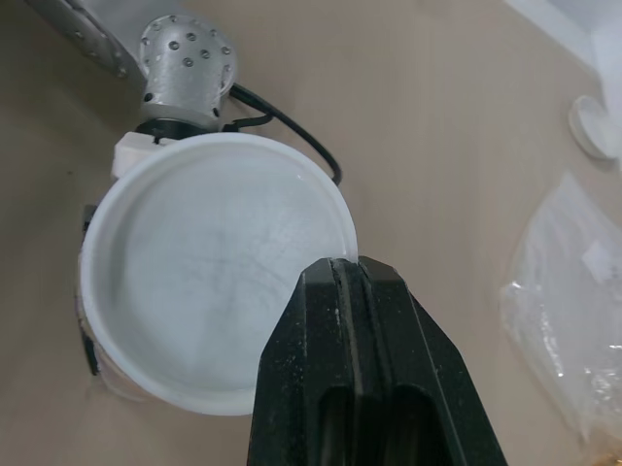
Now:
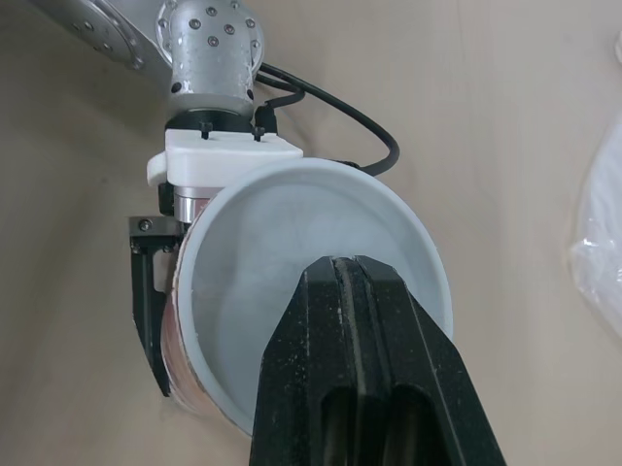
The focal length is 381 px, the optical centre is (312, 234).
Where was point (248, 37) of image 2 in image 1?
[221, 62]
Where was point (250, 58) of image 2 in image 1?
[220, 81]
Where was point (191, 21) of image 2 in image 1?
[171, 43]
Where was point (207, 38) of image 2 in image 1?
[183, 59]
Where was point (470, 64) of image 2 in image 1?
[433, 111]
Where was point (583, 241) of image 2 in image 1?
[512, 283]
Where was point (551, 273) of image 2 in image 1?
[480, 309]
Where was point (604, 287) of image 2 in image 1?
[526, 328]
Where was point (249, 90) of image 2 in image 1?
[215, 108]
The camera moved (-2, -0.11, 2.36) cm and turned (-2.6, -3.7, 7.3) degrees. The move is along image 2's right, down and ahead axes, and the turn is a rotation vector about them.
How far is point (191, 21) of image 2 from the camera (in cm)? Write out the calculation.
Same point in image 1: (171, 43)
Lens distortion: small
With the camera's turn undone = (171, 43) rotated by (2.6, 3.7, -7.3) degrees = (171, 44)
Disparity in y = 44 - 21 = 23 px
Pixels from centre = 44 - 234 = -190 px
Depth = (focal length * move down - pixels from centre * move ahead) / disparity = (381 * (-0.11) - (-190) * 2.36) / 23 = (-41.91 - (-448.4)) / 23 = 406.49 / 23 = 17.7 cm
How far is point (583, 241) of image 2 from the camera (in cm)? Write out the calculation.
Same point in image 1: (512, 283)
Lens distortion: small
With the camera's turn undone = (512, 283) rotated by (2.6, 3.7, -7.3) degrees = (547, 239)
Disparity in x = 547 - 583 = -36 px
Pixels from centre = 547 - 312 = 235 px
Depth = (focal length * move right - pixels from centre * move ahead) / disparity = (381 * (-2) - 235 * 2.36) / (-36) = (-762 - 554.6) / (-36) = -1316.6 / (-36) = 36.6 cm
